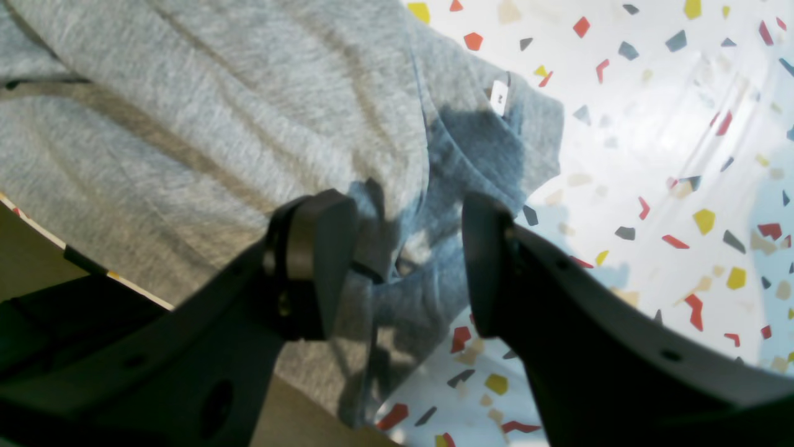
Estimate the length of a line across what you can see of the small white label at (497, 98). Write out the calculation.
Real size ≈ 1.7 cm
Opposite edges: (495, 113), (501, 80)
Apparent size = √((501 - 495)² + (113 - 80)²) = 34 px
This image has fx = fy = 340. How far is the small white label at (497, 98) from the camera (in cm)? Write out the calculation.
Depth = focal length × real size / apparent size = 340 × 1.7 / 34 = 17.0 cm
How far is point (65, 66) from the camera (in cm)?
15.2
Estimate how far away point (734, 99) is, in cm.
18.4
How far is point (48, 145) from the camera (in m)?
0.155
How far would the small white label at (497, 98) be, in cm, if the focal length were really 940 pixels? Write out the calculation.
Depth = focal length × real size / apparent size = 940 × 1.7 / 34 = 47.0 cm
